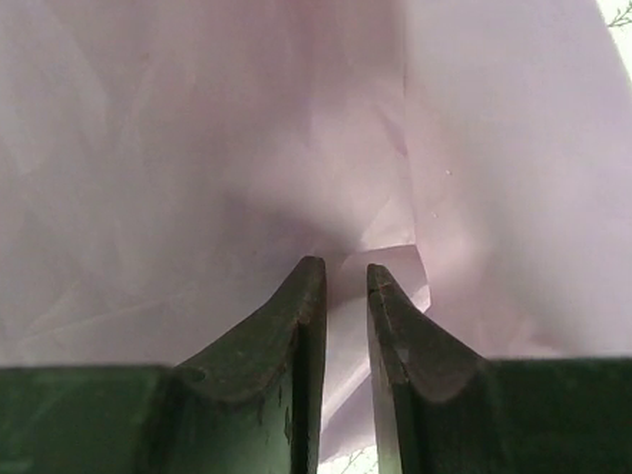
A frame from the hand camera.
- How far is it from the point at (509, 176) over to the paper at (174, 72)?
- Around 99 mm.
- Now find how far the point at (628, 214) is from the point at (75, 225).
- Approximately 169 mm.
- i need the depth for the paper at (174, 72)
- It's 134 mm away.
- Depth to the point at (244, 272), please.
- Depth: 152 mm.
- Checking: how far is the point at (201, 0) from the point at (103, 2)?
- ~22 mm
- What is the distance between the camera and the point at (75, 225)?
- Somewhere near 138 mm.
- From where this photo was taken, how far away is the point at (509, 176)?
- Roughly 164 mm from the viewpoint.
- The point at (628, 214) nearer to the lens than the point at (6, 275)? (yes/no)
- No
